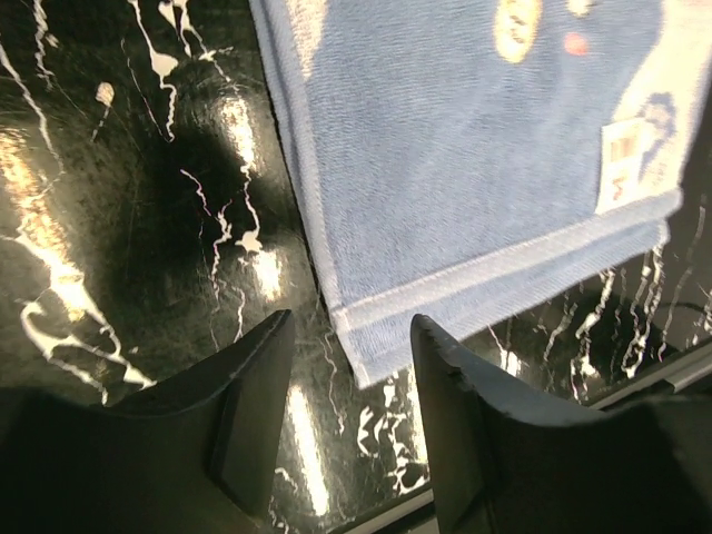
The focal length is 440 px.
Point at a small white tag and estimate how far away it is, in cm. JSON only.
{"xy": [621, 138], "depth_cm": 23.8}
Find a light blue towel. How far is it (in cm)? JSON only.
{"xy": [458, 172], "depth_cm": 19.8}
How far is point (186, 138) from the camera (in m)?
0.154
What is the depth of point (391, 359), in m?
0.224
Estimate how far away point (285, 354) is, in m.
0.136
